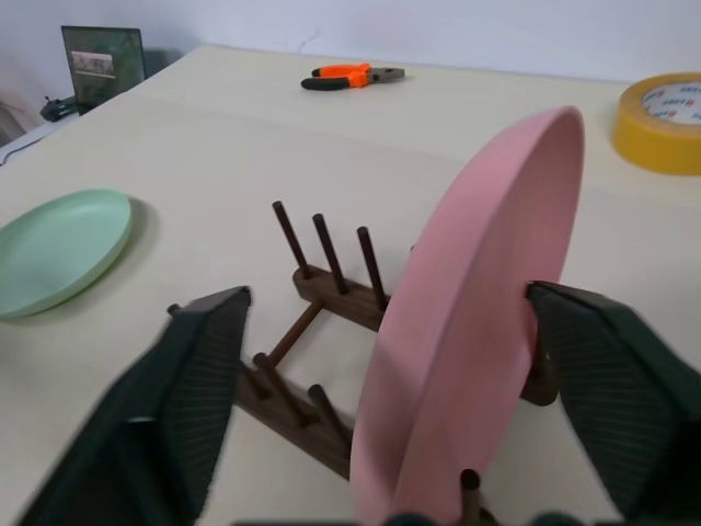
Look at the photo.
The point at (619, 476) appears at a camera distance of 7.3 centimeters.
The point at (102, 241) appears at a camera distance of 46.2 centimeters.
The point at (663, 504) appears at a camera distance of 6.5 centimeters.
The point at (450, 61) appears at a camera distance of 54.9 centimeters.
